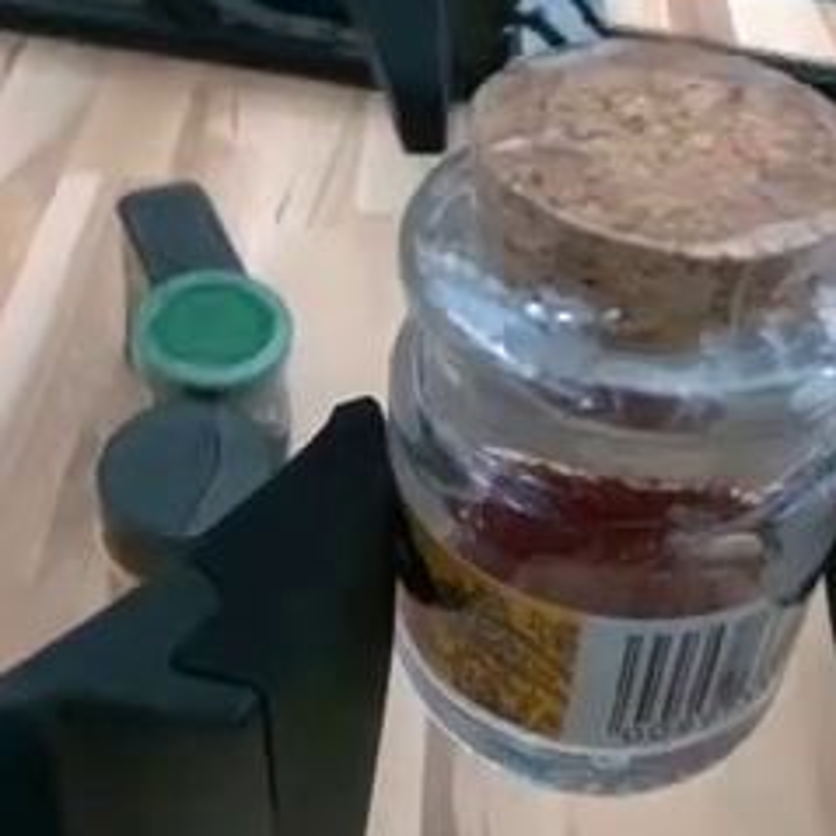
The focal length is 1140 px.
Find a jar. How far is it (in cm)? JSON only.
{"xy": [648, 337], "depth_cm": 7.7}
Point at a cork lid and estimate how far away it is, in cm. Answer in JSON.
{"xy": [669, 166], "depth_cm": 8.2}
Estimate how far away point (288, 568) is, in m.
0.073
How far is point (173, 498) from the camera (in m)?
0.281
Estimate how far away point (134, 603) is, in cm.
6.8
